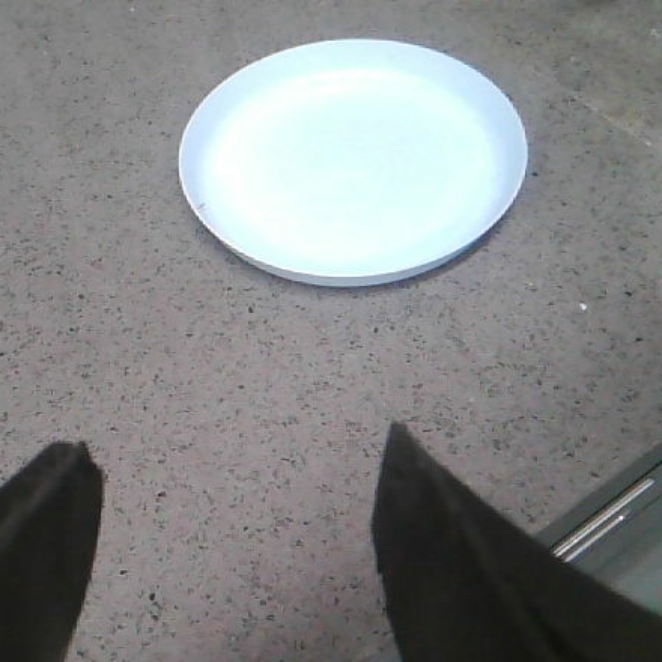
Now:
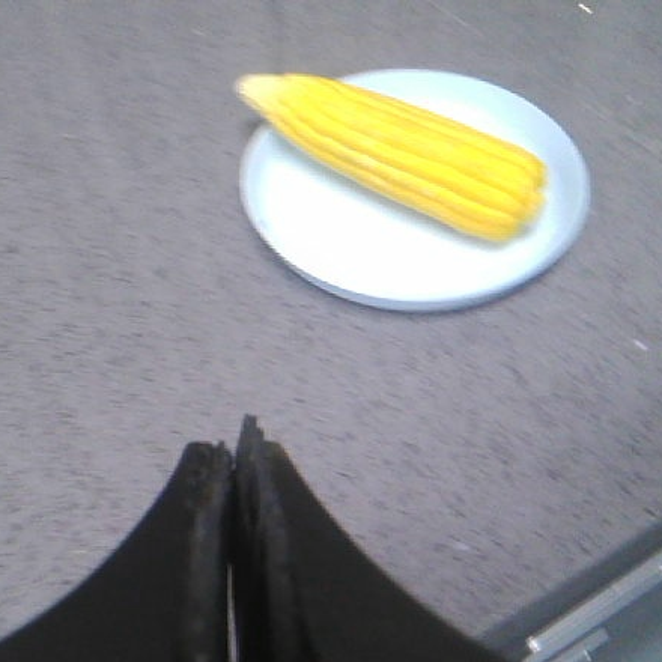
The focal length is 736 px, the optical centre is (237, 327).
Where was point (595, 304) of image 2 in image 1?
[537, 269]
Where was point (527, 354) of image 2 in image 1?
[470, 324]
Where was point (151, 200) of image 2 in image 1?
[84, 187]
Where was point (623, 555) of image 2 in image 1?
[571, 525]
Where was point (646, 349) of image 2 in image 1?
[589, 311]
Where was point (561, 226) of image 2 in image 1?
[501, 190]
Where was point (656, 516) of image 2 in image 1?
[600, 478]
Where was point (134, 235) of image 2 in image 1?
[68, 225]
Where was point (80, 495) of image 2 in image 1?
hidden
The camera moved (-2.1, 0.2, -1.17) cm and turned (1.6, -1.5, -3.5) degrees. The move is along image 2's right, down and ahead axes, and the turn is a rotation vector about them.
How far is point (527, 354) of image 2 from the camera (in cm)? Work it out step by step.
Same point in image 1: (470, 324)
Lens distortion: small
With the camera's turn undone = (470, 324) rotated by (-1.6, 1.5, 3.5) degrees = (491, 360)
Shift in x = 491 − 527 = -36 px
Pixels from centre = 491 − 237 = 254 px
Depth = (focal length × move right − pixels from centre × move ahead) / shift = (736 × (-2.1) − 254 × (-1.17)) / (-36) = (-1545.6 − (-297.18)) / (-36) = -1248.42 / (-36) = 34.7 cm
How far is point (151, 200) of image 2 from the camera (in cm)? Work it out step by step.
Same point in image 1: (84, 187)
Lens distortion: small
With the camera's turn undone = (84, 187) rotated by (-1.6, 1.5, 3.5) degrees = (113, 200)
Shift in x = 113 − 151 = -38 px
Pixels from centre = 113 − 237 = -124 px
Depth = (focal length × move right − pixels from centre × move ahead) / shift = (736 × (-2.1) − (-124) × (-1.17)) / (-38) = (-1545.6 − 145.08) / (-38) = -1690.68 / (-38) = 44.5 cm
